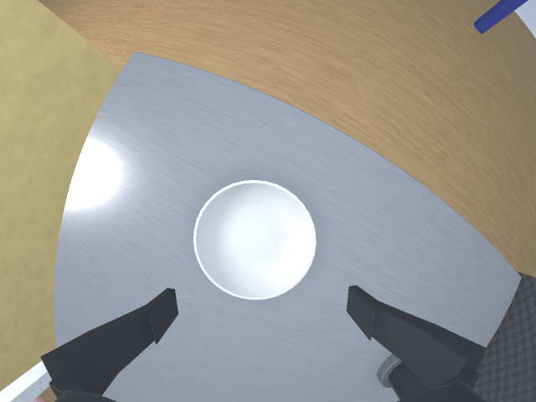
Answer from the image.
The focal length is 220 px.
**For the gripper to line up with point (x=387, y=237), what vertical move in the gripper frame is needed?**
up: 1.2 cm

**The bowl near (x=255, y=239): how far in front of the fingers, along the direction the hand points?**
14.1 cm

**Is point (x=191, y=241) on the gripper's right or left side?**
left

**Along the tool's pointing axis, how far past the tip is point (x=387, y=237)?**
13.8 cm

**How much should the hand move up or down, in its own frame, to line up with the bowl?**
up: 1.4 cm

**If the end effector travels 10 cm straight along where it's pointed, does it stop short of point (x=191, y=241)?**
yes

